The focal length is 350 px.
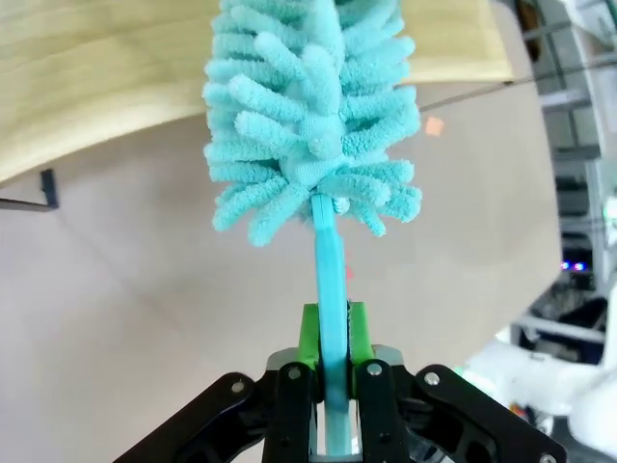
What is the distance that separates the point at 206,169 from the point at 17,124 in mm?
200

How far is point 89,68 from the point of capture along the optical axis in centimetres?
12.3

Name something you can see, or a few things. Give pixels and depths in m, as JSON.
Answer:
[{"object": "board", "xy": [88, 81], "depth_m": 0.123}]

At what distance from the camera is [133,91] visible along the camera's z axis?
13.3cm

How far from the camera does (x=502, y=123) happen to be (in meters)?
0.506

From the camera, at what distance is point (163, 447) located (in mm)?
74

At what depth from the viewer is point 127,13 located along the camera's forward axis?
0.127m

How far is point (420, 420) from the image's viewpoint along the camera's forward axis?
0.311 feet

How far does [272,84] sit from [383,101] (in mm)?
41

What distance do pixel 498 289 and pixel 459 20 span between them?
17.17 inches

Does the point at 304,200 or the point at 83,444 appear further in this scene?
the point at 83,444

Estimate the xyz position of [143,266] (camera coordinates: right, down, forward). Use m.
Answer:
(-0.148, 0.026, 0.285)

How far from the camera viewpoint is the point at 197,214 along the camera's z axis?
30.5cm

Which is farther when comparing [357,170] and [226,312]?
[226,312]

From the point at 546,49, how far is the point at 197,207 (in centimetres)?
288.2

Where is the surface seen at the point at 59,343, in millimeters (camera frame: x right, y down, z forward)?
(-228, 97, 249)

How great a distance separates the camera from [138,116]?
135 mm

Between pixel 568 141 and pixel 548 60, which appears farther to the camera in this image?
pixel 568 141
